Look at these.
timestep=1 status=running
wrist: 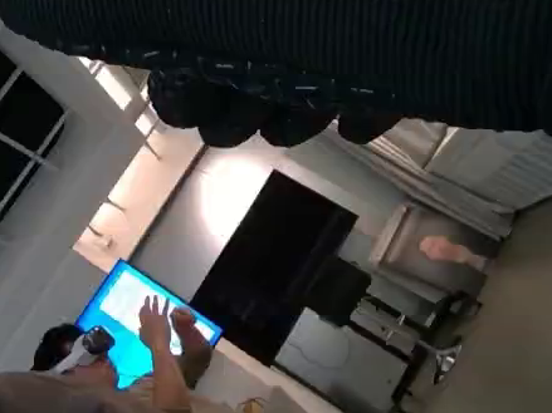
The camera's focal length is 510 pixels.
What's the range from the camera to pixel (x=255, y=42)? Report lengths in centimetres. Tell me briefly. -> It's 7.0 cm away.
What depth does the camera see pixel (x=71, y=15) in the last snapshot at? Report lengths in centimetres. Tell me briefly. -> Close to 7.8 cm.
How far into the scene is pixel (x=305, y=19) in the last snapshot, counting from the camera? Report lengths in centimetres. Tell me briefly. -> It's roughly 6.6 cm from the lens.
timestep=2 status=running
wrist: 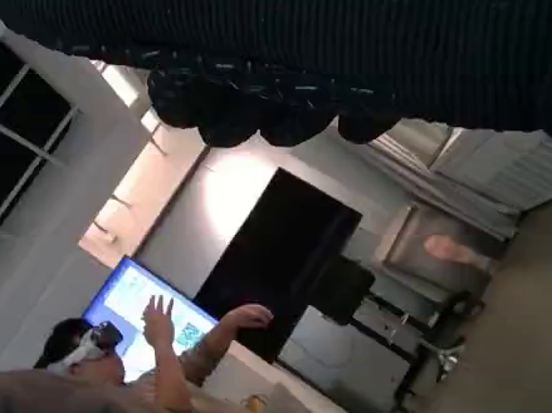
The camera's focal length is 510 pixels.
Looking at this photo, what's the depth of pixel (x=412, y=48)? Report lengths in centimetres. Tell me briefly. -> That's 6.6 cm.
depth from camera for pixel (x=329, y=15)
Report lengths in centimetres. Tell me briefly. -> 6.7 cm.
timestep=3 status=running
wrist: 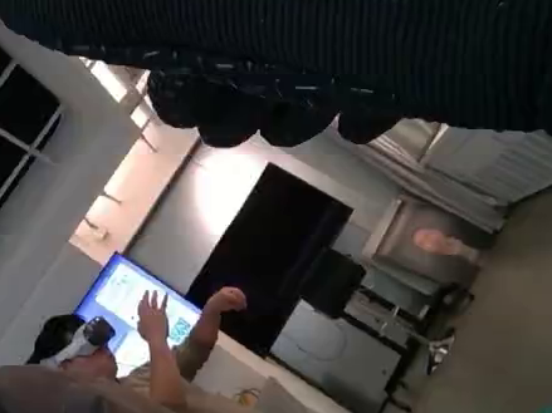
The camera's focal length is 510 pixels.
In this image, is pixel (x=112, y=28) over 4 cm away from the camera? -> yes
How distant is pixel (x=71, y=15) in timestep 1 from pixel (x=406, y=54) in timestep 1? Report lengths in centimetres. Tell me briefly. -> I'd say 5.3 cm.
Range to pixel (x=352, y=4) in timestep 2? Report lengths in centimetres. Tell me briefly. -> Somewhere near 6.6 cm.
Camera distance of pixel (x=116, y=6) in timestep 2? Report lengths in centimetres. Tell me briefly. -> About 7.6 cm from the camera.
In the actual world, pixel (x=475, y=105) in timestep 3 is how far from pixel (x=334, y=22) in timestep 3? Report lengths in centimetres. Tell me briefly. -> Straight line: 1.9 cm.
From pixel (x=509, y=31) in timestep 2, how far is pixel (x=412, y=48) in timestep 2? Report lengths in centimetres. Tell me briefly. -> That's roughly 1.1 cm.
